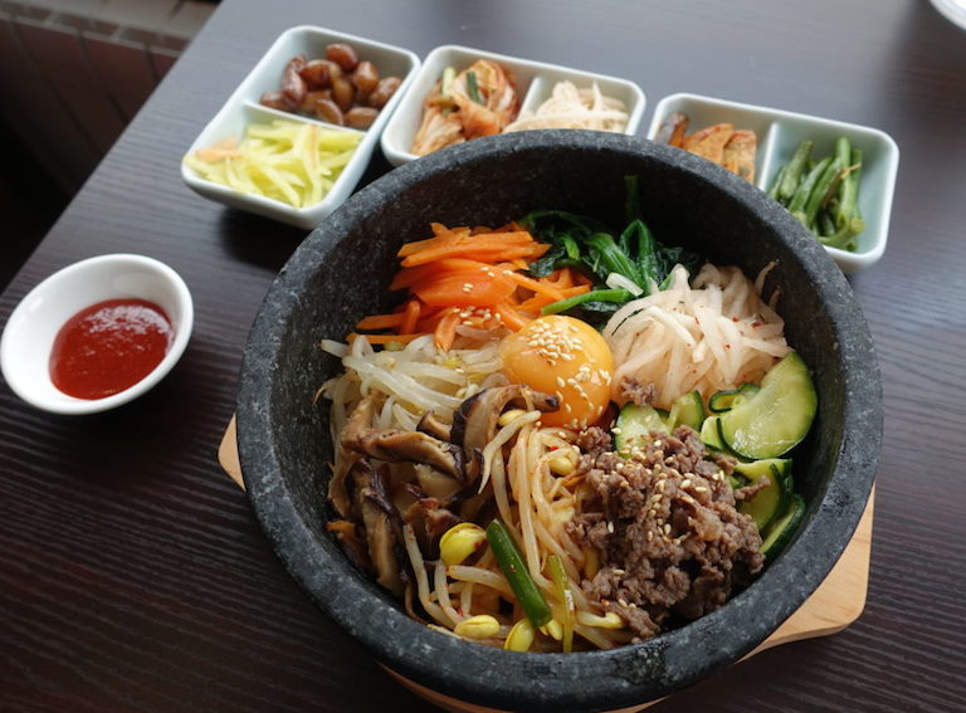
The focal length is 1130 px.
### What's the actual width across the shredded white radish @ (x=696, y=335)?
about 5.9 cm

### How do the white ceramic bowl @ (x=526, y=91) and the shredded white radish @ (x=696, y=335) compare, which is closer to the camera?
the shredded white radish

### The ground beef @ (x=664, y=532) less wide than 10 cm? Yes or no?
yes

